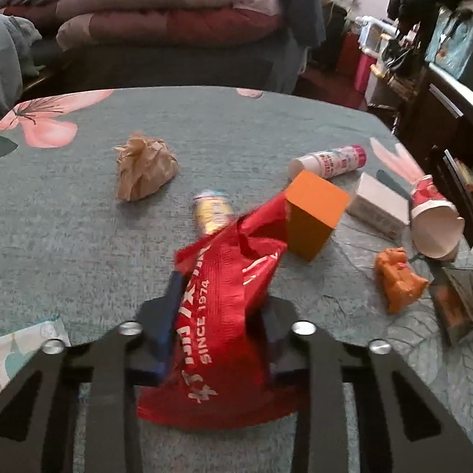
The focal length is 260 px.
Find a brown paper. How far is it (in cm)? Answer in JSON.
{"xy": [147, 164], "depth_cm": 15.9}
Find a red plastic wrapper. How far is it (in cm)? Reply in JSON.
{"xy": [218, 385], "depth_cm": 7.2}
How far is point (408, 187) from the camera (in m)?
0.224
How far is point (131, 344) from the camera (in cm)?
6.8
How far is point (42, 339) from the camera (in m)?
0.093
